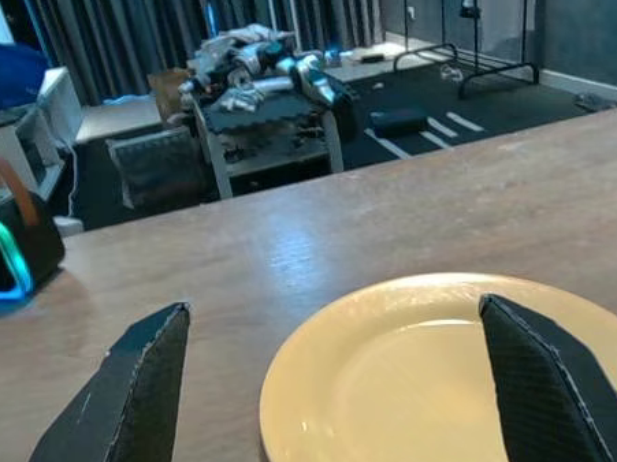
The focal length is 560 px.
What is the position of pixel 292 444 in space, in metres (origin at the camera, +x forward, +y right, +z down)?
(0.269, -0.008, 0.104)

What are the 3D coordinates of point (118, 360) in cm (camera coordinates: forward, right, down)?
(8.4, -2.9, 2.0)

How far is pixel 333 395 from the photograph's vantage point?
305 mm

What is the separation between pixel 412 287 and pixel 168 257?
24.2cm

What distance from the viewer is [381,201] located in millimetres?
552

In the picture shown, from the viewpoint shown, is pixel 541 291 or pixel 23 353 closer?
pixel 541 291

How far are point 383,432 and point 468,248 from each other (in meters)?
0.207

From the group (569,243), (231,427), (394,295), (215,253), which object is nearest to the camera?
(231,427)

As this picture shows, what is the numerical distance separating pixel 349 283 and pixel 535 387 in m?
0.338

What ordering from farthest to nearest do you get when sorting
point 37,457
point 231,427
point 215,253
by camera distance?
point 215,253, point 231,427, point 37,457

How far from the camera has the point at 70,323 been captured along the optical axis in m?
0.436

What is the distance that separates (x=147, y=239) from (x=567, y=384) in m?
0.516

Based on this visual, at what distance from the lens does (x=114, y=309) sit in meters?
0.445

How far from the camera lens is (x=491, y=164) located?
1.949 feet

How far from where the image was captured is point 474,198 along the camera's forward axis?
0.525 metres

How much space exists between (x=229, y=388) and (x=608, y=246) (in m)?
0.294

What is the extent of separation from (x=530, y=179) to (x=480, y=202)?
66mm

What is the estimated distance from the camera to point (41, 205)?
19.90 inches

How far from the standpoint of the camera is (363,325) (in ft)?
1.144

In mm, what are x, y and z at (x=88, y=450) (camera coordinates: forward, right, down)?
(69, -28, 28)

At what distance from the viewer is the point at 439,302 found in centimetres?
36.0

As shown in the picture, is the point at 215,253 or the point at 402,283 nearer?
the point at 402,283

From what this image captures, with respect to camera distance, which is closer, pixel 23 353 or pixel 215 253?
pixel 23 353
